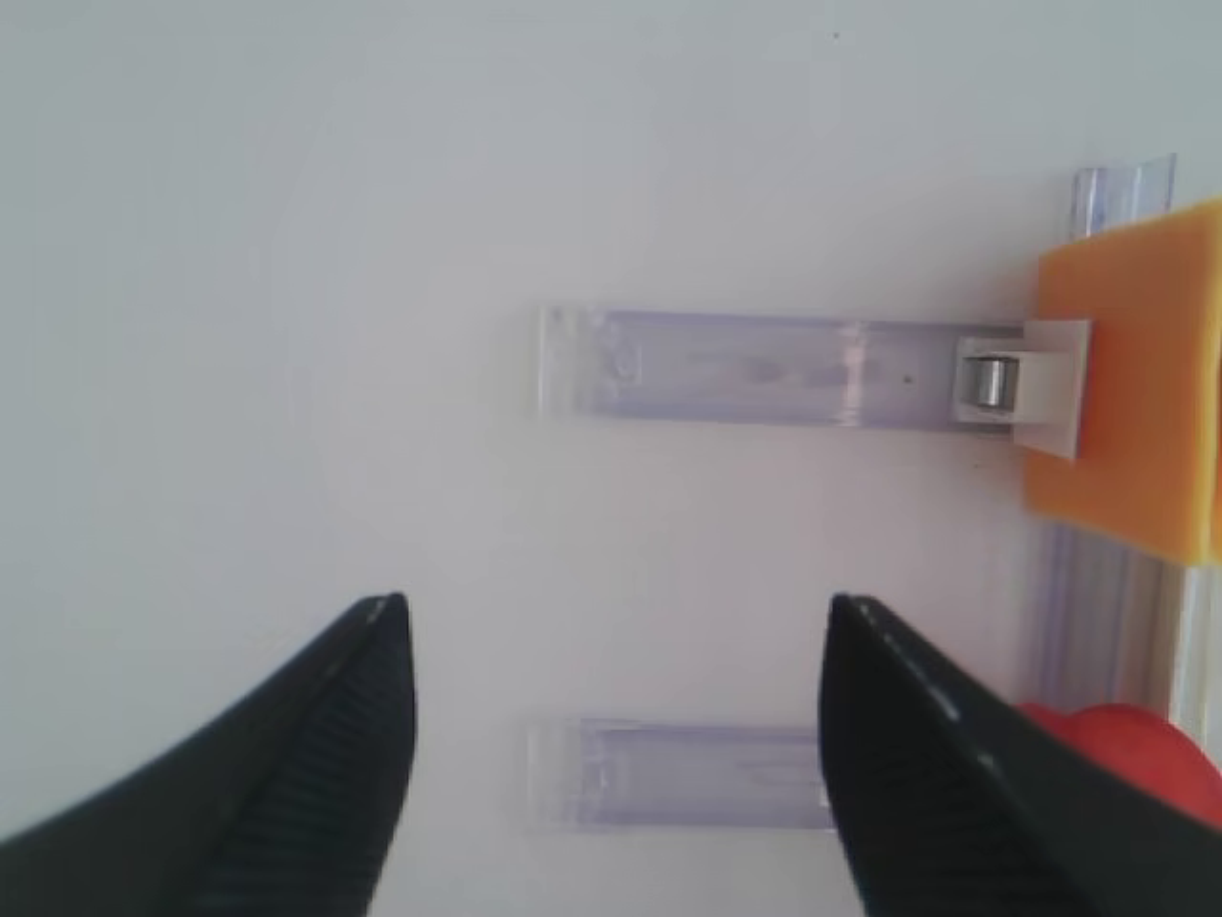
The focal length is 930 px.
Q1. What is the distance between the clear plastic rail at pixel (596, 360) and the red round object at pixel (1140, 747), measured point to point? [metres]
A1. 0.194

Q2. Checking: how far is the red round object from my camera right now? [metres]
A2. 0.266

